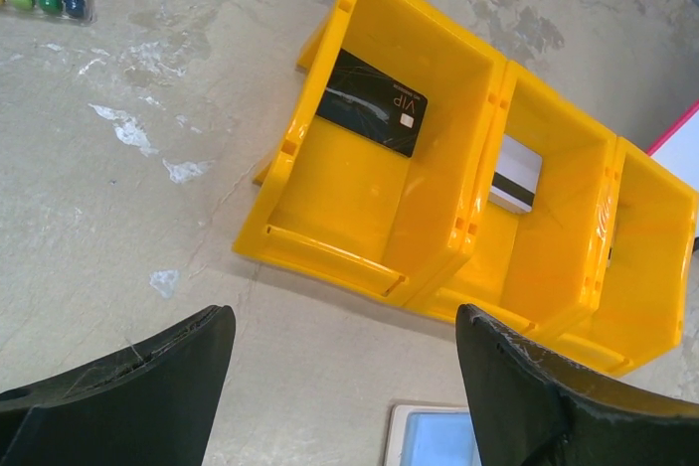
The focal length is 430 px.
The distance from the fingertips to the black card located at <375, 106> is 8.5 inches.
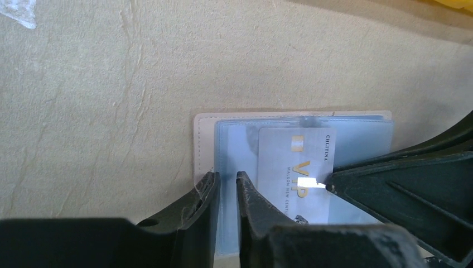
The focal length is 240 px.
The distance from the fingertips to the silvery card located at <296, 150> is 2.1 inches.
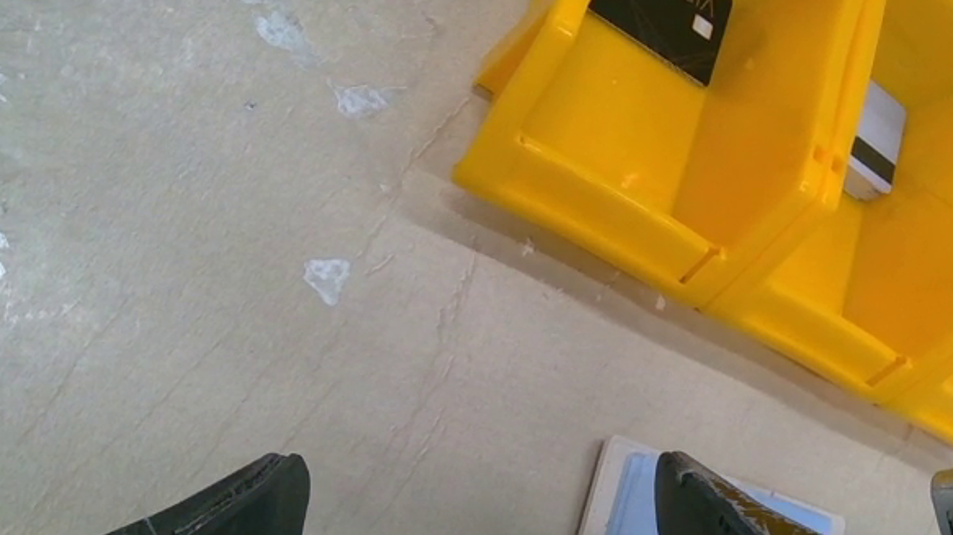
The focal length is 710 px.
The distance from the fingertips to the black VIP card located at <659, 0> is 10.6 inches.
